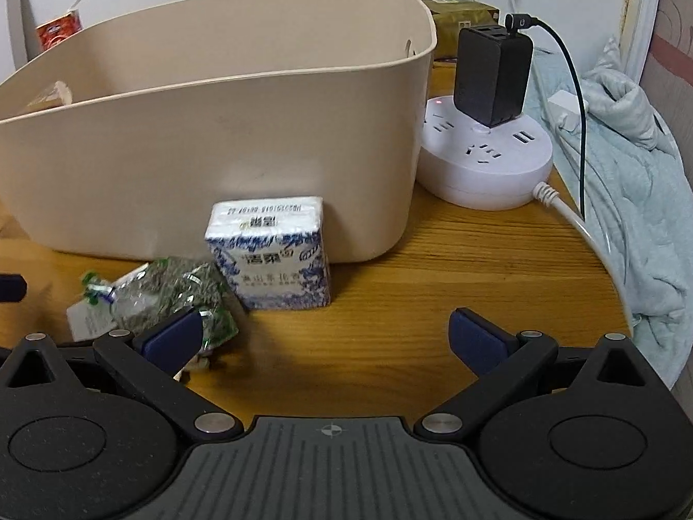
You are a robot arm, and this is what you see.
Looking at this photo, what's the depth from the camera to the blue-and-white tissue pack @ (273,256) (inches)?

6.3

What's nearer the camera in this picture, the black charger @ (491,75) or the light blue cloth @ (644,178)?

black charger

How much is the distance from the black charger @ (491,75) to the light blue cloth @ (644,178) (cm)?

33.6

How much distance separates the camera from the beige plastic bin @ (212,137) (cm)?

14.2

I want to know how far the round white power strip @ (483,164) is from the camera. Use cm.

23.2

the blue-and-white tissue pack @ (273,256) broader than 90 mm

No

